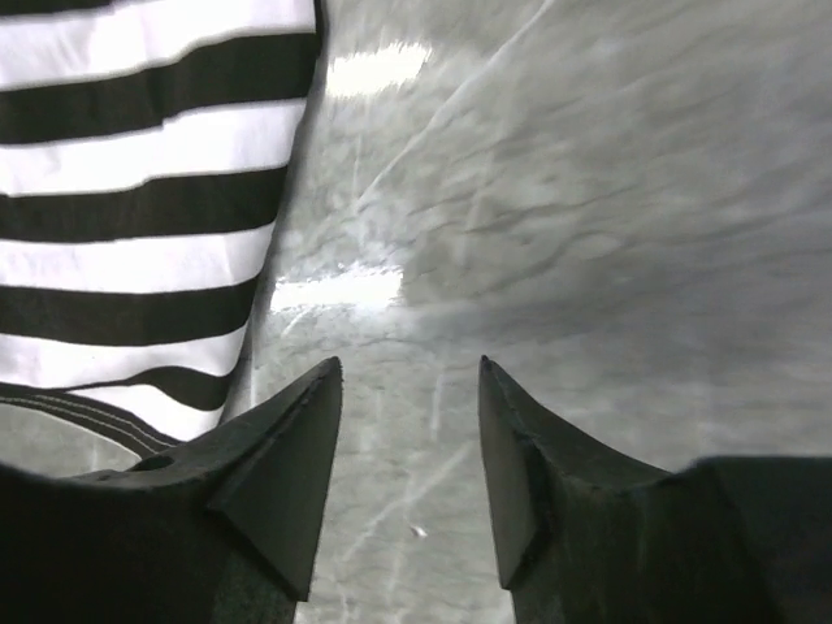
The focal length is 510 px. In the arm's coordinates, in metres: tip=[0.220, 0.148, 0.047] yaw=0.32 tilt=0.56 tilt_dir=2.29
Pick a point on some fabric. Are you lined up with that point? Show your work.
Fabric: at (151, 113)
Where the gripper would land: (436, 327)
Error right in the picture ≈ -0.100 m
Error up in the picture ≈ 0.072 m
Picture right, in the arm's axes = (cos(yaw), sin(yaw)) = (cos(0.32), sin(0.32)) = (0.949, 0.315)
Picture up, in the arm's axes = (-sin(yaw), cos(yaw)) = (-0.315, 0.949)
Move = error right * picture right + error up * picture up = -0.100 * (0.949, 0.315) + 0.072 * (-0.315, 0.949) = (-0.118, 0.037) m
Target = tip + move = (0.220, 0.148) + (-0.118, 0.037) = (0.102, 0.185) m
Length of the move = sqrt((-0.118)^2 + 0.037^2) = 0.124 m
Lined up (within 0.02 m)? 0.124 >= 0.02, so no
